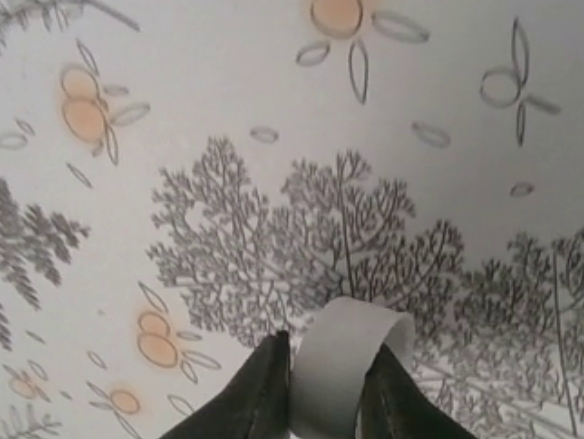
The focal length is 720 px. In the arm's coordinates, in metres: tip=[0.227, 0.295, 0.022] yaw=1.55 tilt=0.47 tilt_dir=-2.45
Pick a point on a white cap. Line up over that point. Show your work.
White cap: pixel (349, 343)
Going straight down, the gripper lands at: (327, 353)
Gap right in the picture ≈ 0.007 m
Gap up in the picture ≈ 0.008 m
Picture right, in the arm's axes = (cos(yaw), sin(yaw)) = (cos(1.55), sin(1.55)) = (0.021, 1.000)
Picture up, in the arm's axes = (-sin(yaw), cos(yaw)) = (-1.000, 0.021)
Move = gap right × picture right + gap up × picture up = 0.007 × (0.021, 1.000) + 0.008 × (-1.000, 0.021) = (-0.008, 0.007) m
Goal = tip + move = (0.227, 0.295) + (-0.008, 0.007) = (0.219, 0.302) m
Length of the move = √((-0.008)² + 0.007²) = 0.011 m
Lined up before moving (within 0.02 m)? 0.011 < 0.02, so yes
